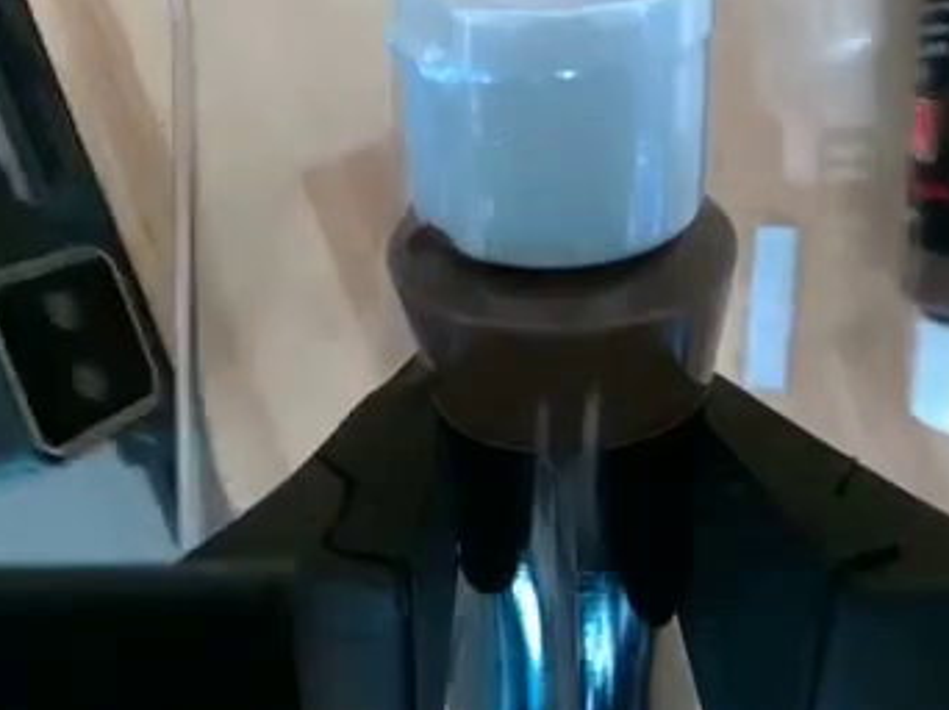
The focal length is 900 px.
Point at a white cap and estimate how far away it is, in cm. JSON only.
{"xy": [556, 104], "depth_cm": 7.3}
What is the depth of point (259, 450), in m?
0.242
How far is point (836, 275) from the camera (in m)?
0.202
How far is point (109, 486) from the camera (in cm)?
25.2
